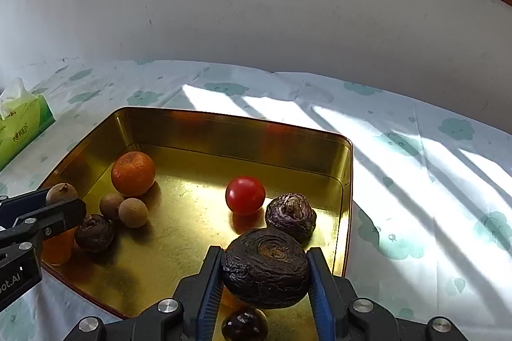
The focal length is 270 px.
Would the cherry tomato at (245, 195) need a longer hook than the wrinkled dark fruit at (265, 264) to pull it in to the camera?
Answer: yes
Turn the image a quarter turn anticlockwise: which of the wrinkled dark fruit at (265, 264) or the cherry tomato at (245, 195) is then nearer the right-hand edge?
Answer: the wrinkled dark fruit
